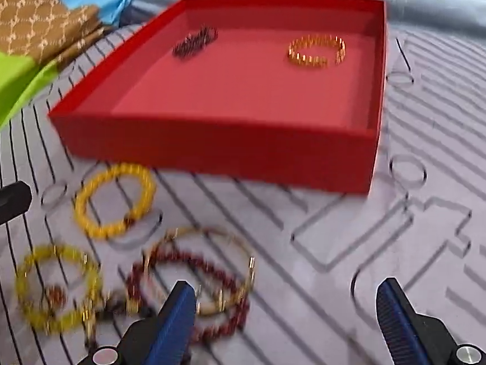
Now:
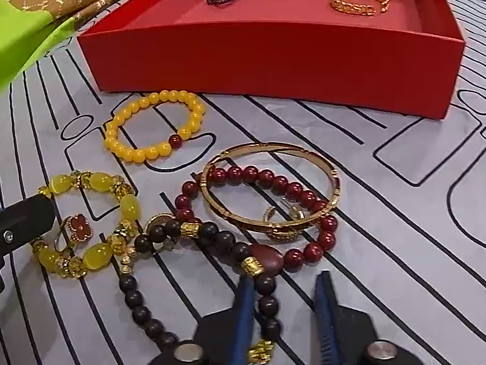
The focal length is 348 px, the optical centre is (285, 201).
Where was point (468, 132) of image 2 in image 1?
[389, 207]
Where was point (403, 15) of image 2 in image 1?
[358, 68]
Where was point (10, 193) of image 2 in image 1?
[2, 253]
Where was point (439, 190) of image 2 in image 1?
[346, 273]
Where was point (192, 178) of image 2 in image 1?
[141, 257]
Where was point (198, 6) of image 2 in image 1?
[163, 58]
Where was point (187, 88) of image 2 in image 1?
[144, 163]
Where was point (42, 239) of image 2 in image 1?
[30, 300]
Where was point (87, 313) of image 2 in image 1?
[66, 363]
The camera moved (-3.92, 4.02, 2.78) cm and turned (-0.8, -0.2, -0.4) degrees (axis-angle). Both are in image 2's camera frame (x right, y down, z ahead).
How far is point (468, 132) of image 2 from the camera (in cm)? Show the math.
Match in image 1: (389, 207)
Lens distortion: too large to triangulate
Estimated depth ≈ 17.4 cm
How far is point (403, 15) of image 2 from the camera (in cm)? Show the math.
Match in image 1: (358, 68)
Lens distortion: too large to triangulate
Estimated depth ≈ 27.7 cm
